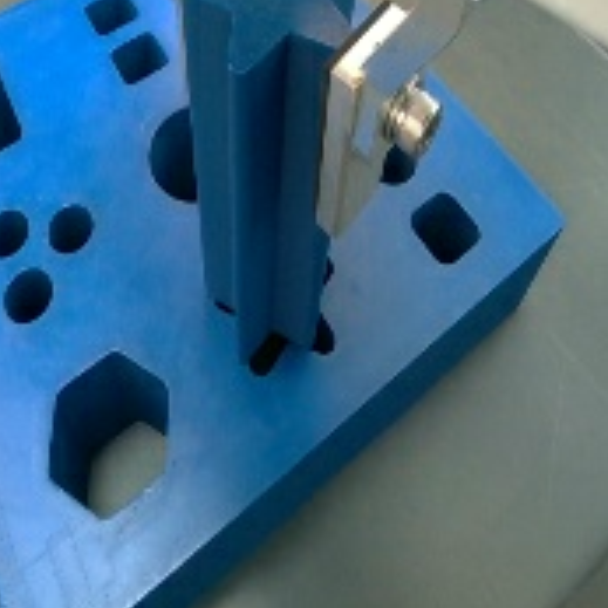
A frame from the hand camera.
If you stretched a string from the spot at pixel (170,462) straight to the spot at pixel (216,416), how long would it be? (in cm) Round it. 2 centimeters
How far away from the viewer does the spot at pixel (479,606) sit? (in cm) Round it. 22 centimeters
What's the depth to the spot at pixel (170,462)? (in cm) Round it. 18 centimeters
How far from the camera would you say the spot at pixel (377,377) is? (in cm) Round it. 20 centimeters
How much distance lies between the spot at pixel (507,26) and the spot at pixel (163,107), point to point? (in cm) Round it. 23 centimeters
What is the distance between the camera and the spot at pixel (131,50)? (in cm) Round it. 26 centimeters
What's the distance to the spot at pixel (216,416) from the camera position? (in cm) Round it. 19 centimeters
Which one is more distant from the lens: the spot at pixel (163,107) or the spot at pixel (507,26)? the spot at pixel (507,26)
